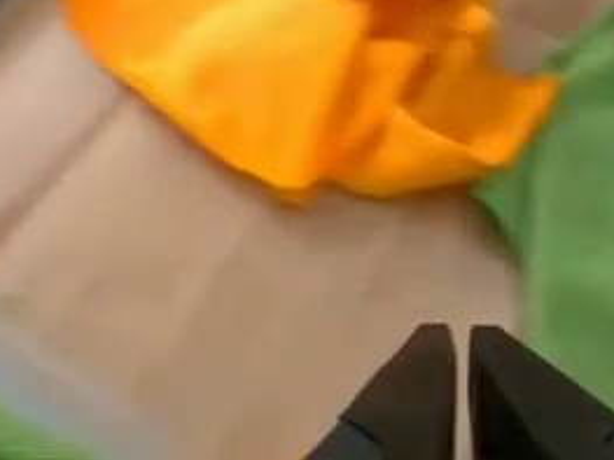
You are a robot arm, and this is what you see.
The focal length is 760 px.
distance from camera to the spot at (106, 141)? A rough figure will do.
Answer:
38 centimetres from the camera.
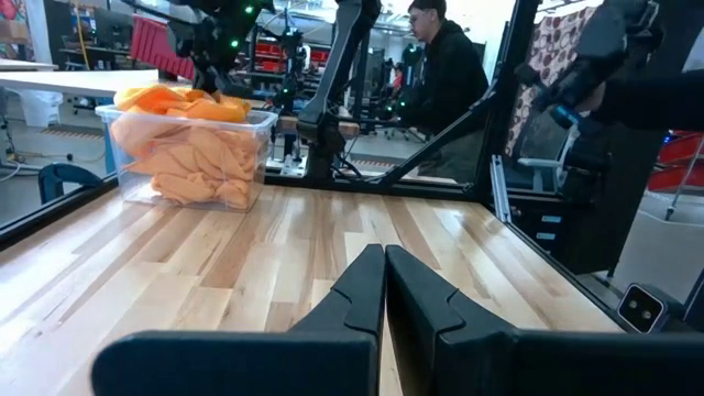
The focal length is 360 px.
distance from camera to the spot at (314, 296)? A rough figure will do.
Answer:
41 centimetres from the camera.
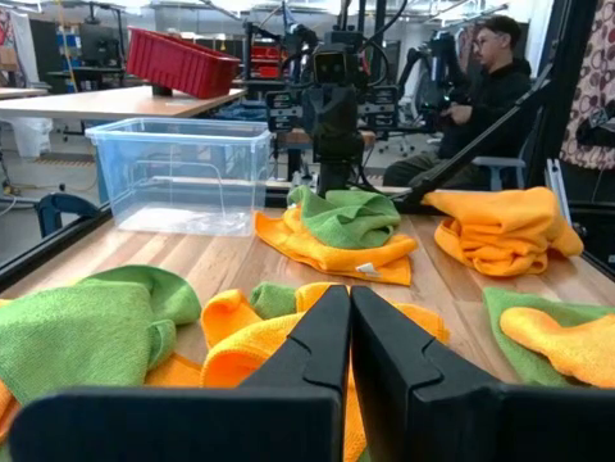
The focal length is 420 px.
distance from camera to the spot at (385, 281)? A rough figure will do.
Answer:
50 centimetres from the camera.
